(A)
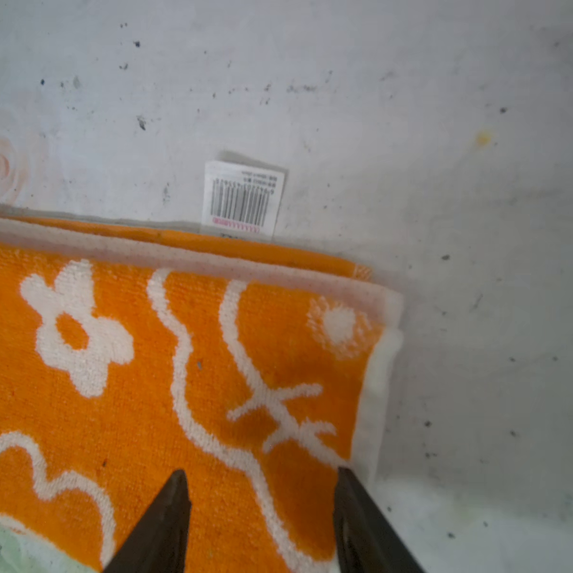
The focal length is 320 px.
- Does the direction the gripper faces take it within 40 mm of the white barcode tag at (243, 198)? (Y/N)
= N
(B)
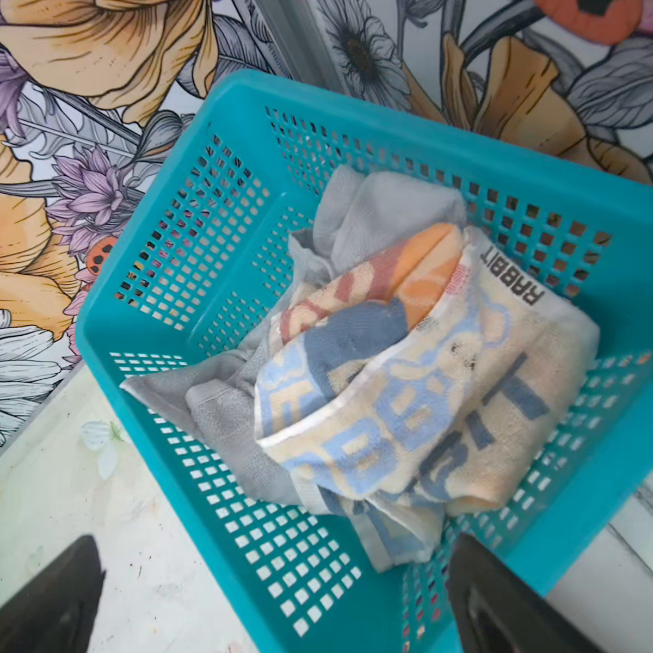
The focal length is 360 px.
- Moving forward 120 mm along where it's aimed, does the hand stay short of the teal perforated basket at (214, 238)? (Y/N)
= Y
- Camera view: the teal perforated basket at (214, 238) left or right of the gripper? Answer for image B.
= left
